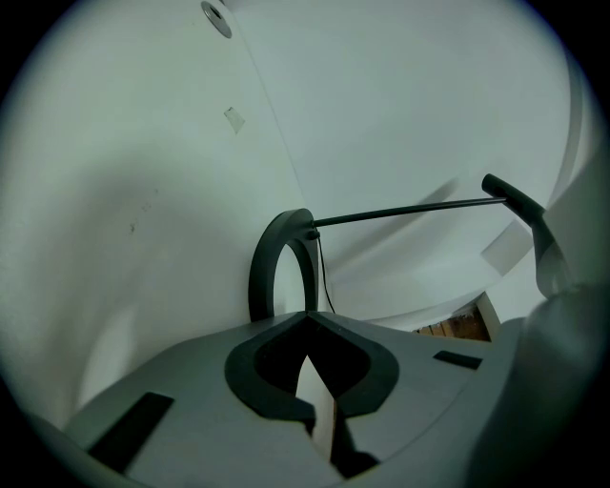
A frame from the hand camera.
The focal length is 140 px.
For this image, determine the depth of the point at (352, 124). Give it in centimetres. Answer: 18.8 cm.
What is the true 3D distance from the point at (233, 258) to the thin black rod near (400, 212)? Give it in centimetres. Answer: 19.5 cm.
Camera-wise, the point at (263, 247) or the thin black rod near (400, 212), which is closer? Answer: The point at (263, 247).
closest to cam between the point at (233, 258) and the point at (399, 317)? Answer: The point at (233, 258).
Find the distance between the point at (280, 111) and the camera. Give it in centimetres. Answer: 18.0 cm.
